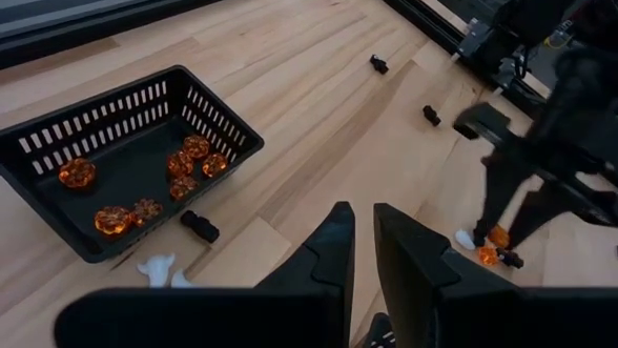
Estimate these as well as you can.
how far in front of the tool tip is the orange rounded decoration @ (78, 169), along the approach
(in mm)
152 mm
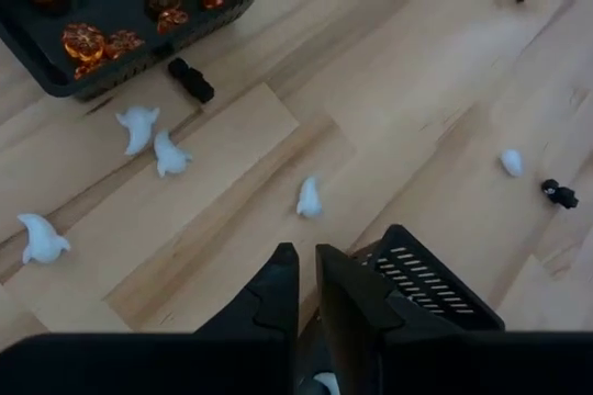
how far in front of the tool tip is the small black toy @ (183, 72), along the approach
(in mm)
150 mm
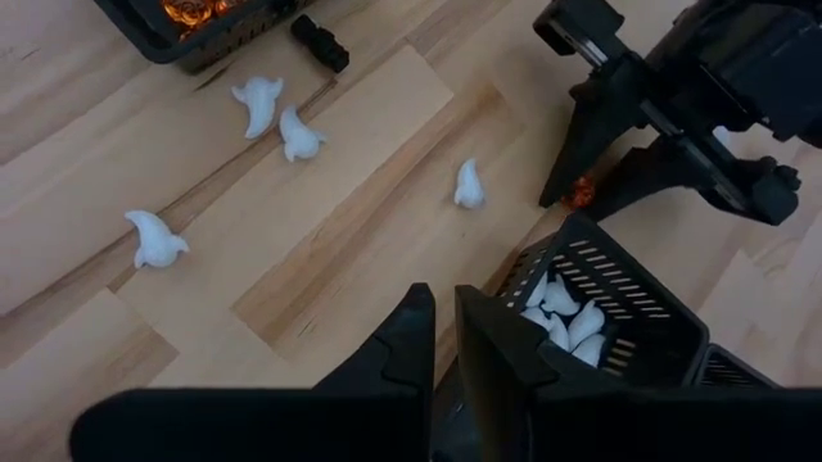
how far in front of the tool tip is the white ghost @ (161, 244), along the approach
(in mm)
82 mm
